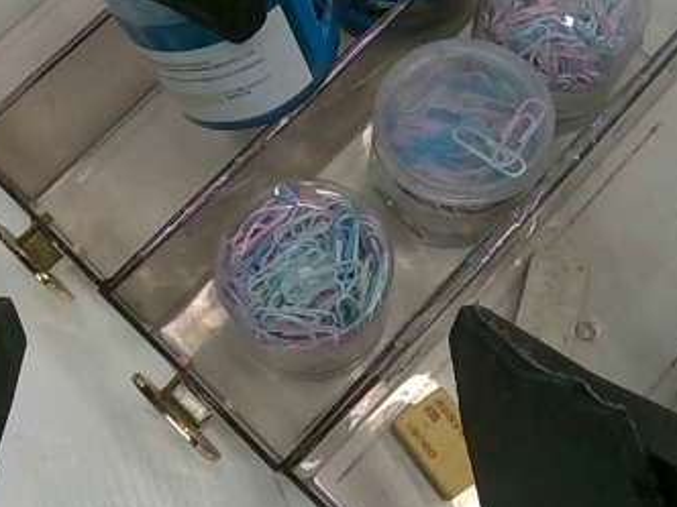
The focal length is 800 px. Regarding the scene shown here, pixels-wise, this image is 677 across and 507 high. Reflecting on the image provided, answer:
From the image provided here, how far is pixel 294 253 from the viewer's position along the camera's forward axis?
259 mm

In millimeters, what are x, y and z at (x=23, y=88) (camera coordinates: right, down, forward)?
(-113, -59, 275)

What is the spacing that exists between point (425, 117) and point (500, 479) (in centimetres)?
17.0

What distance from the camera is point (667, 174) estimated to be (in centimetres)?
32.1

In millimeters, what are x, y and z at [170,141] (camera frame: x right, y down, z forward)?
(-71, -47, 332)

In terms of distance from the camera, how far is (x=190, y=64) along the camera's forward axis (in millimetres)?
236

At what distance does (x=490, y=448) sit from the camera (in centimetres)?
12.9

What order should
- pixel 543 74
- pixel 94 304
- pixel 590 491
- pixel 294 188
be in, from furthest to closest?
pixel 94 304 > pixel 543 74 > pixel 294 188 > pixel 590 491

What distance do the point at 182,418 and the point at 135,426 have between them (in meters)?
0.053

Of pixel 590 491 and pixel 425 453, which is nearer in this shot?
pixel 590 491

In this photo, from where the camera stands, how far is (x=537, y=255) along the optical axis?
0.298m

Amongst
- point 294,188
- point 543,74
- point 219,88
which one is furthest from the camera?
point 543,74

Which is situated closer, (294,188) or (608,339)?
(294,188)

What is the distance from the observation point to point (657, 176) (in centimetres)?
32.0

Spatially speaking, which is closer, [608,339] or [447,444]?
[447,444]

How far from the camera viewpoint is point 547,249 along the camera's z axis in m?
0.310

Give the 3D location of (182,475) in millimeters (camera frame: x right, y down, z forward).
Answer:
(-57, 81, 289)

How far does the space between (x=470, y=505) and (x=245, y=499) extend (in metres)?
0.078

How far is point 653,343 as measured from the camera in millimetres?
300

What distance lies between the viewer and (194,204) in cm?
25.9

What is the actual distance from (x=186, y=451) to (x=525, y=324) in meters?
0.131

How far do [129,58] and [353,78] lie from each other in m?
0.092

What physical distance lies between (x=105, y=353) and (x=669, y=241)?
0.219 meters
